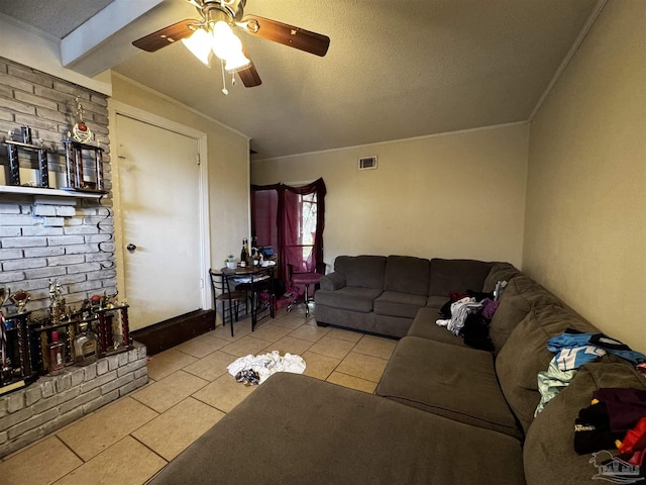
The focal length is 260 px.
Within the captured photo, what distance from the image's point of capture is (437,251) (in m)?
3.62

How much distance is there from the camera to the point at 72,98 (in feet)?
6.42

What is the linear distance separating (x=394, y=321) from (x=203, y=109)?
127 inches

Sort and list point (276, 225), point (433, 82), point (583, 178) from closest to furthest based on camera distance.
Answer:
point (583, 178) → point (433, 82) → point (276, 225)

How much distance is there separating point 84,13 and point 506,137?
4042mm

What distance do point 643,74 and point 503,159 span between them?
229cm

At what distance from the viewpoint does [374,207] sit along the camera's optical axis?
396 cm

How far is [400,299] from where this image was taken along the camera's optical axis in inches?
121

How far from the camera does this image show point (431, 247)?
366cm

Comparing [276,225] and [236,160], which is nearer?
[236,160]

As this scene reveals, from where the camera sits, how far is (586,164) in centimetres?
157

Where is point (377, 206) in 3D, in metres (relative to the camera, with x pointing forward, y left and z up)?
(3.95, -0.82, 0.54)

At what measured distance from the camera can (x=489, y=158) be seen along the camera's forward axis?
129 inches

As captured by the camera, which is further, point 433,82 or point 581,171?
point 433,82

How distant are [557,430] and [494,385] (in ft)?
2.21

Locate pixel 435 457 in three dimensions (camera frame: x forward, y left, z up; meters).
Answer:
(0.94, -0.41, -0.78)

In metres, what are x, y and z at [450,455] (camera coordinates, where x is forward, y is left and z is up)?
(0.95, -0.47, -0.78)

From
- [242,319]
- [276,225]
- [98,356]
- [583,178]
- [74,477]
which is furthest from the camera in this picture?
[276,225]

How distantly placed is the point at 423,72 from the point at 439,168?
166 cm

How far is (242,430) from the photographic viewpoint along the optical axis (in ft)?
3.47

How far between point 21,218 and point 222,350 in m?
1.88

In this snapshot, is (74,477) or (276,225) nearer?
(74,477)

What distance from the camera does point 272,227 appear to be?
466 centimetres
